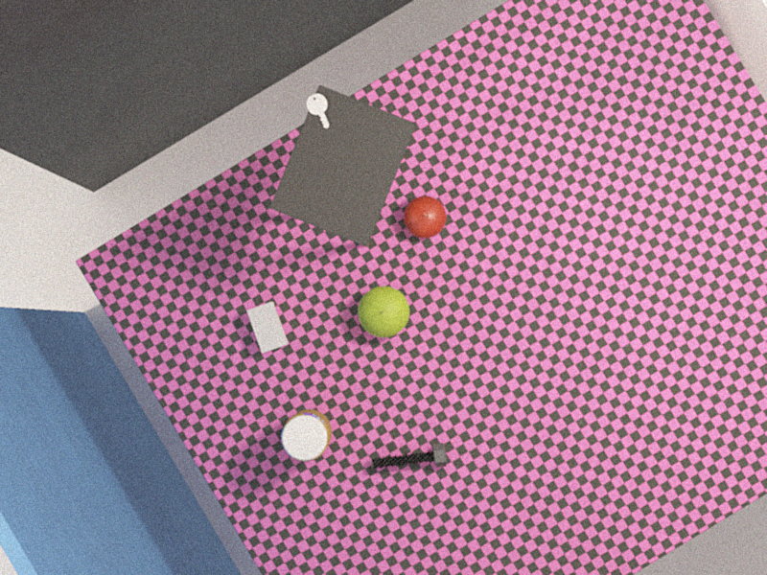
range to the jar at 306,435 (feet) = 7
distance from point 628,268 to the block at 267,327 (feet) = 2
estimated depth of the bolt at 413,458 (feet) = 7
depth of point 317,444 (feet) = 7
